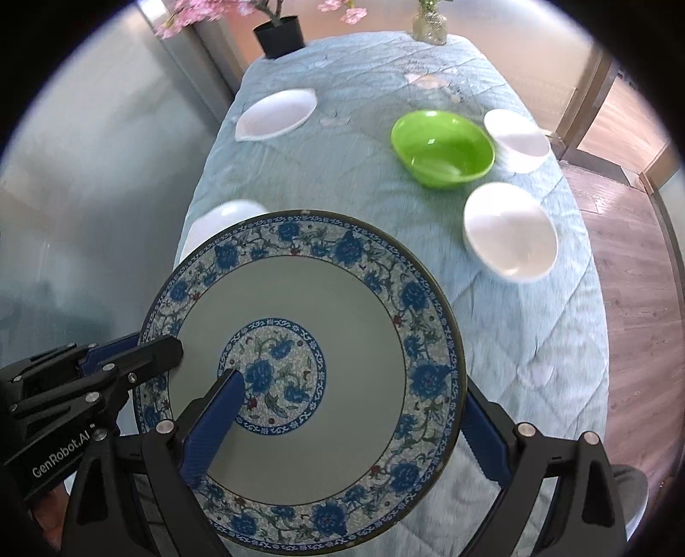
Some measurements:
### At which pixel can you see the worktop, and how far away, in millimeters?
(535,343), 218 millimetres

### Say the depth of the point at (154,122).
500 millimetres.

